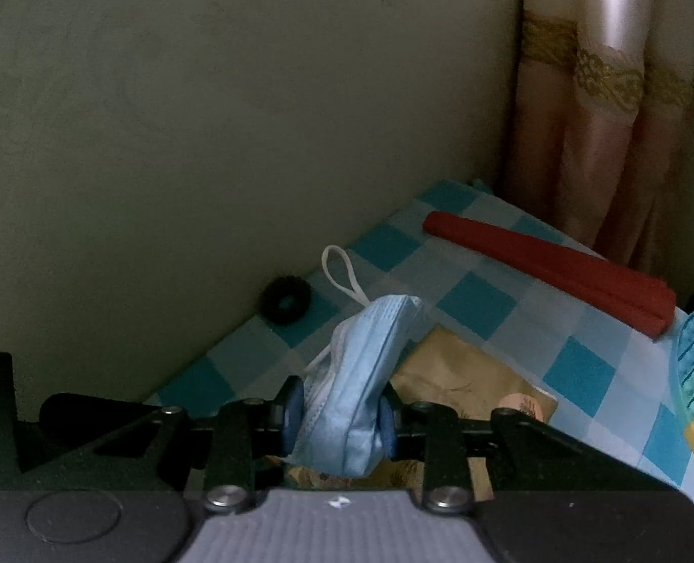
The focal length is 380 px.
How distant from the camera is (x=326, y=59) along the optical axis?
0.779 feet

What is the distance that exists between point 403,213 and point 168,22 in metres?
0.302

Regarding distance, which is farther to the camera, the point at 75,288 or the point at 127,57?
the point at 75,288

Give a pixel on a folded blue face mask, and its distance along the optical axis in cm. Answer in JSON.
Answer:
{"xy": [353, 383], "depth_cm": 13.9}

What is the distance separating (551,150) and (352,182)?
31.0 cm

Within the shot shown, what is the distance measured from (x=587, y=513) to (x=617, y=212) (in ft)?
1.740

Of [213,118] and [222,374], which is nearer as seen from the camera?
[213,118]

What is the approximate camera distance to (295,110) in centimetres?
24.7

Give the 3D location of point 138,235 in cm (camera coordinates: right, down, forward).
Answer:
(-13.0, -3.0, 21.0)

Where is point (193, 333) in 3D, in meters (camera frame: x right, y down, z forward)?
(-0.124, 0.041, 0.286)

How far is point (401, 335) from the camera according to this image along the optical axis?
14.9 cm

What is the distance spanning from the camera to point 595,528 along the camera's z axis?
0.132 ft

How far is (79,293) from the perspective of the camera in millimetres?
194

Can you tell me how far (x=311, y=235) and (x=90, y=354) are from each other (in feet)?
0.680

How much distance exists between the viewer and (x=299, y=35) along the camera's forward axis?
0.211 metres

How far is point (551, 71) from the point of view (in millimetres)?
372

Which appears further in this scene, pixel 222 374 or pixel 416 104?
pixel 416 104

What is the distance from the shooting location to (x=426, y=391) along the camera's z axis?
0.197 meters
